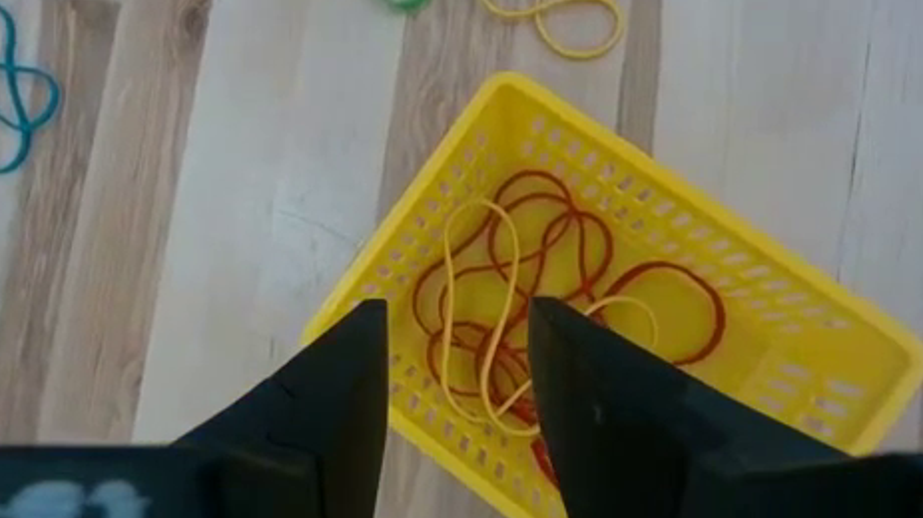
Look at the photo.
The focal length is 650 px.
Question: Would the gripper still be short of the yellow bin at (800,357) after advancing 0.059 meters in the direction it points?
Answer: Yes

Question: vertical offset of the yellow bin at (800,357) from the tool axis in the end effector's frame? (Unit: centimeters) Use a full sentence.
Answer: In the gripper frame, the vertical correction needed to align with the yellow bin at (800,357) is 6.9 centimeters down.

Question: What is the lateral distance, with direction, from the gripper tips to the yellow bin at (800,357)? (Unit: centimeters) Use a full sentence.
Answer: The left/right displacement of the yellow bin at (800,357) relative to the tool tip is 12.9 centimeters right.

